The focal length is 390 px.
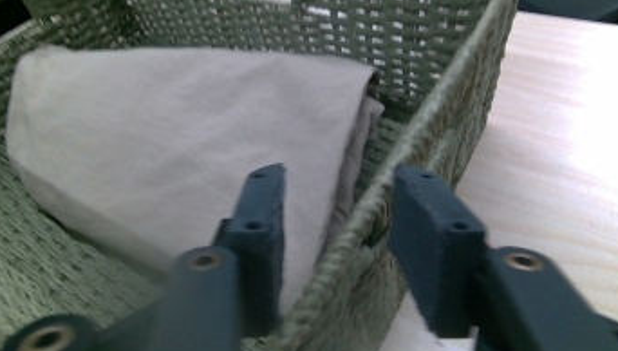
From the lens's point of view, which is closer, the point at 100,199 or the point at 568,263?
the point at 568,263

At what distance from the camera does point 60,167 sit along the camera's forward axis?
26.4 centimetres

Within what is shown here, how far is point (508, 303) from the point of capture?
0.062 meters

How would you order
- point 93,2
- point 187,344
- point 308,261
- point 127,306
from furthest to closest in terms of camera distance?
point 93,2, point 127,306, point 308,261, point 187,344

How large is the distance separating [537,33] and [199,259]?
37.3 cm

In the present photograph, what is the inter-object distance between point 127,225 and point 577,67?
0.346 metres

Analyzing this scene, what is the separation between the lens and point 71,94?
28.2cm

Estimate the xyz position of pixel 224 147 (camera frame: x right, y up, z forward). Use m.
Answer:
(-0.053, 0.018, 0.246)

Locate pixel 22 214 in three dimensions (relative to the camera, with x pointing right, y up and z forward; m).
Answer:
(-0.212, -0.029, 0.285)

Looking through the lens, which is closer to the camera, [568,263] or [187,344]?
[187,344]

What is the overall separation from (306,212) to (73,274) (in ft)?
0.522

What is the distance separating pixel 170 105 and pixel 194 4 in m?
0.130

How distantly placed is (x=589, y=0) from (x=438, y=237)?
2.984ft

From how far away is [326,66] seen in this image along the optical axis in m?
0.257

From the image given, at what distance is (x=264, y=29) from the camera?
12.69 inches

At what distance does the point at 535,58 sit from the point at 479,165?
0.421ft

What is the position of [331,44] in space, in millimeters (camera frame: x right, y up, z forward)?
(17, 99, 297)

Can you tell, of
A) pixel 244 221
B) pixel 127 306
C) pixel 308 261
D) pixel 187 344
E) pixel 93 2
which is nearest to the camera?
pixel 187 344

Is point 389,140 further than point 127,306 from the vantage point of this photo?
Yes

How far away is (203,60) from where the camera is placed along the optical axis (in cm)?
27.6

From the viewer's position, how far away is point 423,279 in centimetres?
8.2

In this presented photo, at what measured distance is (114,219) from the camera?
0.243m

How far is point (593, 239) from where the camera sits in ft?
0.708
